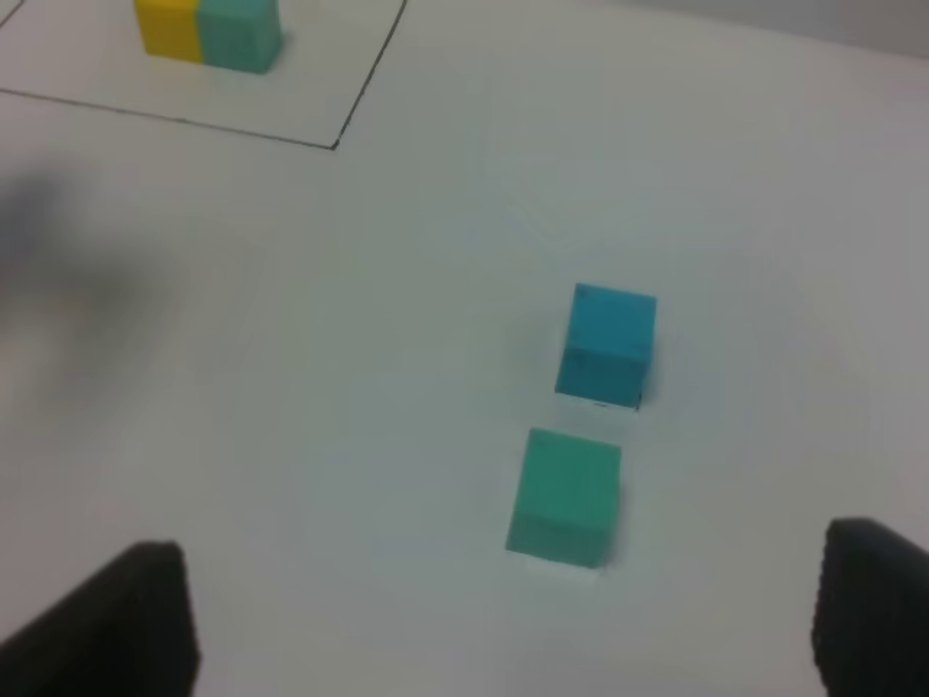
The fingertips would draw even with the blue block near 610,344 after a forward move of 26.5cm.
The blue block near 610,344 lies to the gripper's right.
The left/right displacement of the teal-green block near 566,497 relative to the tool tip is 4.3cm to the right.
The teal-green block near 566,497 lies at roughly 34.9cm from the camera.
